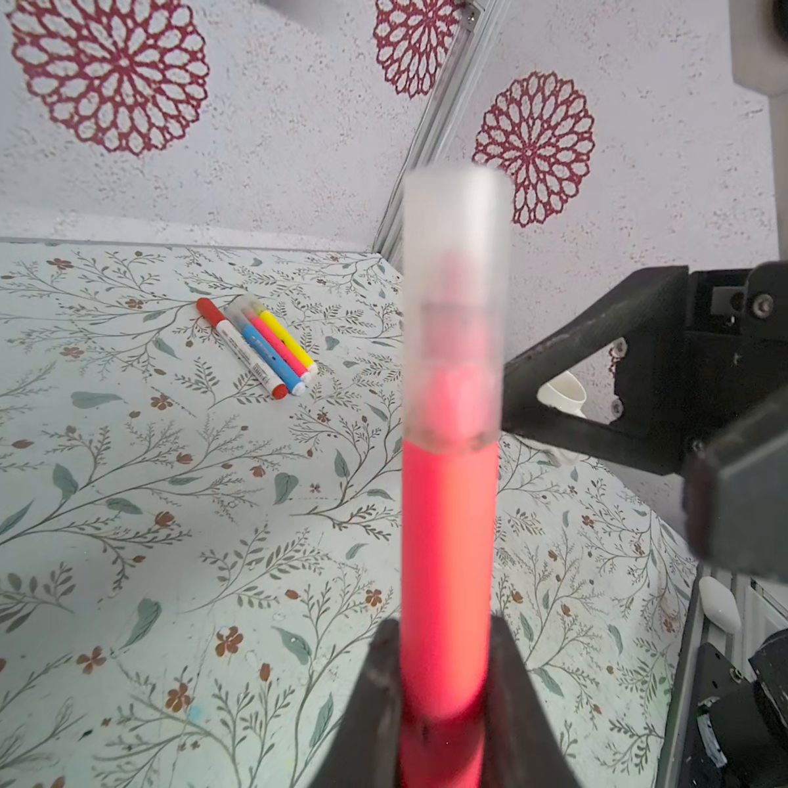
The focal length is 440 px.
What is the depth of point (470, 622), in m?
0.072
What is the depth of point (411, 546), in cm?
6.9
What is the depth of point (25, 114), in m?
0.417
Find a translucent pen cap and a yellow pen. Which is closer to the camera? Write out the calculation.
Translucent pen cap: at (459, 198), depth ≈ 5.8 cm
Yellow pen: at (266, 316), depth ≈ 51.4 cm
Depths: 5.8 < 51.4
Closer to the camera: translucent pen cap
